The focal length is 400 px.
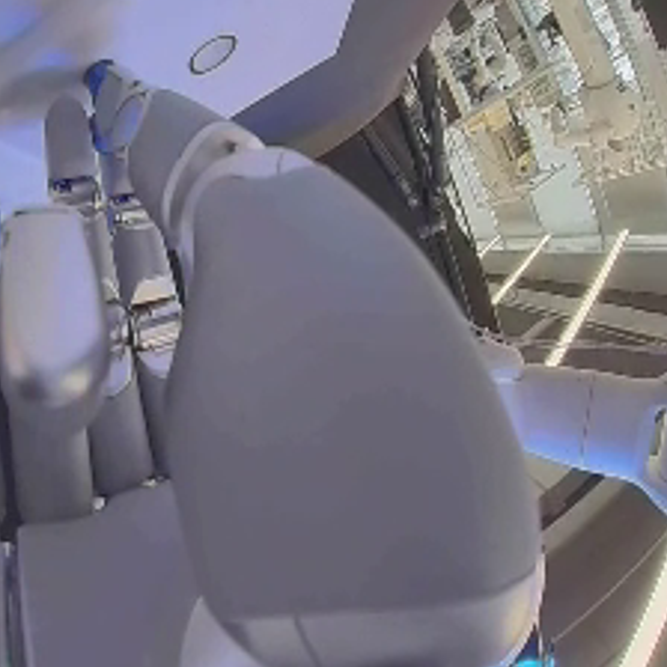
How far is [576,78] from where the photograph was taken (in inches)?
111.03

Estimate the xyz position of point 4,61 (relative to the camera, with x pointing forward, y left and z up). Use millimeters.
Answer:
(73, 89, 59)

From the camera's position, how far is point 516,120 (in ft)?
10.47

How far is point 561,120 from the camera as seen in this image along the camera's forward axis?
10.012 feet

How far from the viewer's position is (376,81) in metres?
0.41

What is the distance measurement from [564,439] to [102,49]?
0.52 m

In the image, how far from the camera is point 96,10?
0.270ft

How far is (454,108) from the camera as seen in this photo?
3.09 m

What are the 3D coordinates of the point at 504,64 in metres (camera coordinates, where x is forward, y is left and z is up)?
(2.972, -1.533, 1.692)

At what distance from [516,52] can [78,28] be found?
3.71 m

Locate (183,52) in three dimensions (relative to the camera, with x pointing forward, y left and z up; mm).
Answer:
(132, 56, 88)

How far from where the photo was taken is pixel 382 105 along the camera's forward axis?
589 mm

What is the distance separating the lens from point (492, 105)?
3044mm

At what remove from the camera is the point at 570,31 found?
251.6 cm

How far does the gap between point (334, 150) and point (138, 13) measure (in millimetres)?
616

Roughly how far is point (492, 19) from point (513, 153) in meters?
0.93

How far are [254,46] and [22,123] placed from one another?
11.3 cm
